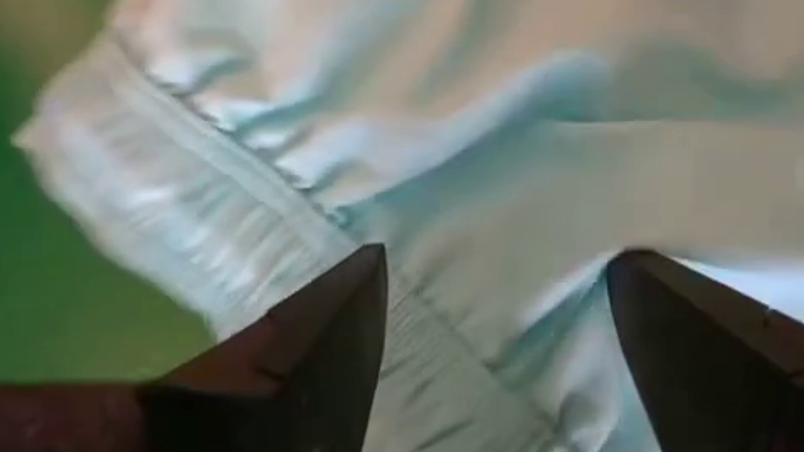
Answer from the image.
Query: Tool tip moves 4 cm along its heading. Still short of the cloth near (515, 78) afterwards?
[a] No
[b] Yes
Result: b
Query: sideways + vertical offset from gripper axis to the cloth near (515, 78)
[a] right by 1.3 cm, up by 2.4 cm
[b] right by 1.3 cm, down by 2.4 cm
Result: a
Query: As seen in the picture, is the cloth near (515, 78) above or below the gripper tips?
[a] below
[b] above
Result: b
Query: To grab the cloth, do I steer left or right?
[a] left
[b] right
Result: b
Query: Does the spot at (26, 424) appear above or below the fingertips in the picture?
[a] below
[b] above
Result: a
